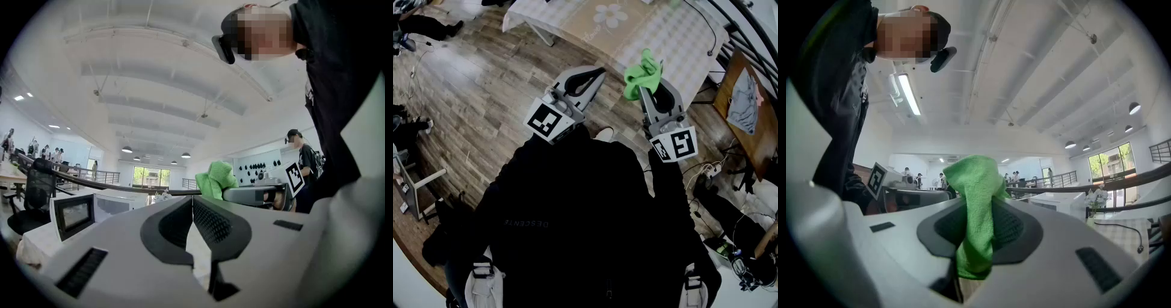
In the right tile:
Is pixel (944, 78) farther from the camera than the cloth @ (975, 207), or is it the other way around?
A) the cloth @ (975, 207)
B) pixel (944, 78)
B
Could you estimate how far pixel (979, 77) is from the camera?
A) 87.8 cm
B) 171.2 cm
B
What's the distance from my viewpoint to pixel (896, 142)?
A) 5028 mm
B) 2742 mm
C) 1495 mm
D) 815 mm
B
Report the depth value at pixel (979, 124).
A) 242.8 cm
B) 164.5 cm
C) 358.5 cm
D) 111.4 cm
C
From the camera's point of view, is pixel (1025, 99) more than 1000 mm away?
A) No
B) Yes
B
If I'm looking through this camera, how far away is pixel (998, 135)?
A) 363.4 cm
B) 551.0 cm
A
